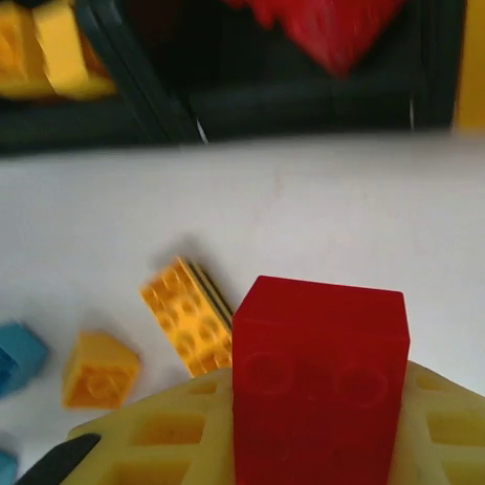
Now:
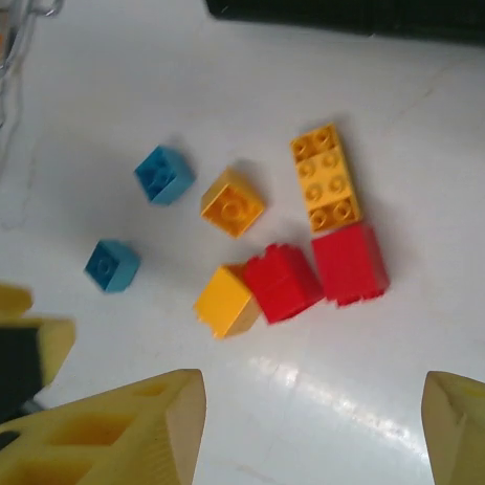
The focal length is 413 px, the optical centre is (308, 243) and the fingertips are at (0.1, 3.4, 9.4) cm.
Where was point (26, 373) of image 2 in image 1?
out of view
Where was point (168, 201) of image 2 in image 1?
[23, 382]
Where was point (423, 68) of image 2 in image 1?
[261, 163]
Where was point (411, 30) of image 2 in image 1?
[225, 140]
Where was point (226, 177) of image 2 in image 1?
[80, 348]
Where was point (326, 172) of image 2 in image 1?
[191, 318]
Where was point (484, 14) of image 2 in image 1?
[296, 110]
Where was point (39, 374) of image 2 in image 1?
out of view
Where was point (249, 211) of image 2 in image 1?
[123, 373]
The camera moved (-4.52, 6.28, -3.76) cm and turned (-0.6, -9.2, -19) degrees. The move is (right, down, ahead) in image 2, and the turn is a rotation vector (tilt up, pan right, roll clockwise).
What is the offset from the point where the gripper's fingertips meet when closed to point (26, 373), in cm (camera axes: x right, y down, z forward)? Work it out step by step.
Match in image 1: out of view, so can't triangulate
Depth by eye ~ 21.2 cm
Right of the camera ~ -14.6 cm
Down from the camera ~ 6.8 cm
Offset = (right, down, depth) - fingertips = (-14.6, 6.8, 21.2) - (0.1, 3.4, 9.4) = (-14.7, 3.4, 11.8) cm
Between the fingers? no
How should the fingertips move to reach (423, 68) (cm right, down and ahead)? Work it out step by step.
Match in image 1: (261, 163)
Lens distortion: small
With the camera's turn undone = (261, 163) rotated by (0.6, 9.2, 19) degrees = (356, 159)
Disparity in y = 159 - 68 = 91 px
Pixels from centre = 159 - 243 = -84 px
Depth = (focal length * move down - pixels from centre * move ahead) / disparity = (413 * 6.28 - (-84) * (-3.76)) / 91 = (2593.64 - 315.84) / 91 = 2277.8 / 91 = 25.0 cm
Right of the camera = (x - centre x) * depth / focal length = (423 - 308) * 25.0 / 413 = 7.0 cm
Down from the camera = (y - centre y) * depth / focal length = (68 - 243) * 25.0 / 413 = -10.6 cm
Offset = (right, down, depth) - fingertips = (7.0, -10.6, 25.0) - (0.1, 3.4, 9.4) = (6.9, -14.0, 15.6) cm
Between the fingers? no
